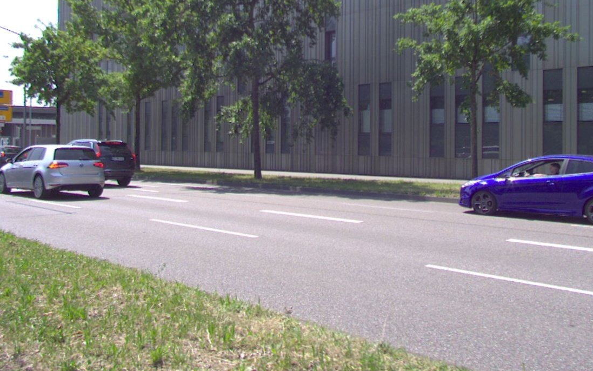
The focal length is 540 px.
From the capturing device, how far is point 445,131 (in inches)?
979

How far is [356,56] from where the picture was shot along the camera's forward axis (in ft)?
92.0

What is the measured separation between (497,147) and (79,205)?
17.3 m

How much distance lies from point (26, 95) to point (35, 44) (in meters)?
6.35

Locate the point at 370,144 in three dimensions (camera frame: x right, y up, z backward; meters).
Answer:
(3.80, 2.10, -27.80)

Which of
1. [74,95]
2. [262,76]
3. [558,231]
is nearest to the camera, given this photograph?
[558,231]

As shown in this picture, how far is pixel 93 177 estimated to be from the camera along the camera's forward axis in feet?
48.5

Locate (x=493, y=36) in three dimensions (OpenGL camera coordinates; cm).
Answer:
(552, 405, -1474)

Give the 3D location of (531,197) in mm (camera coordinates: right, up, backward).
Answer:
(5182, -243, -11901)

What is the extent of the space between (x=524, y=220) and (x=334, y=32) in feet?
63.1

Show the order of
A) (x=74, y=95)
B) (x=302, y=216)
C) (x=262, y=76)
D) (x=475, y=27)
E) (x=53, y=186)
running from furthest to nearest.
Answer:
(x=74, y=95)
(x=262, y=76)
(x=475, y=27)
(x=53, y=186)
(x=302, y=216)

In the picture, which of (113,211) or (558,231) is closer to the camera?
(558,231)

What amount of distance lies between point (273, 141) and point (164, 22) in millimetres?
11899

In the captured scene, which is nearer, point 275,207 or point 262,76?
point 275,207

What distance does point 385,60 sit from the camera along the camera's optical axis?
26.8 metres

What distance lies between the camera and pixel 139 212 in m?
12.2

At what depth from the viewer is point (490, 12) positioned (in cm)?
1505

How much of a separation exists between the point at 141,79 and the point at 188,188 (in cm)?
829

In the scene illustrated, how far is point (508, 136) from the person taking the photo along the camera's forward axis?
23.0 meters

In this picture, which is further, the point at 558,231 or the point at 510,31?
the point at 510,31

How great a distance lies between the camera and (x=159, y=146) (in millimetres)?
40634

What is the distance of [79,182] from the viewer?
14486mm

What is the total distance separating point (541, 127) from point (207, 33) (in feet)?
49.3
